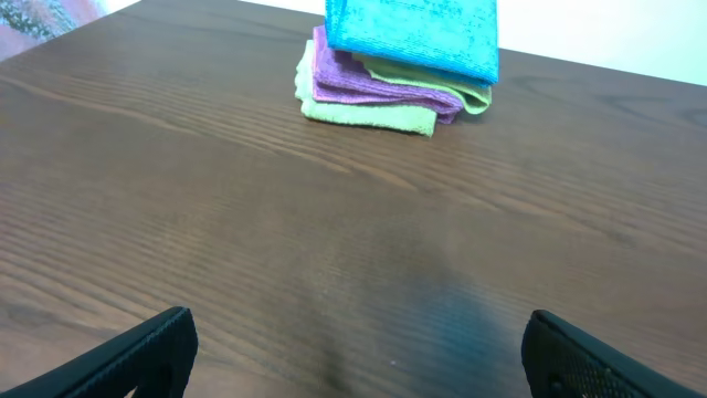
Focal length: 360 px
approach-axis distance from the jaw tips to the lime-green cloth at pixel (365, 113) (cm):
29.3
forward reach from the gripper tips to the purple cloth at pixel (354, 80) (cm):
28.2
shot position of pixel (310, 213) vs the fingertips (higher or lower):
higher
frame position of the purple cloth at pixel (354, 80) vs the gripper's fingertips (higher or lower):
higher
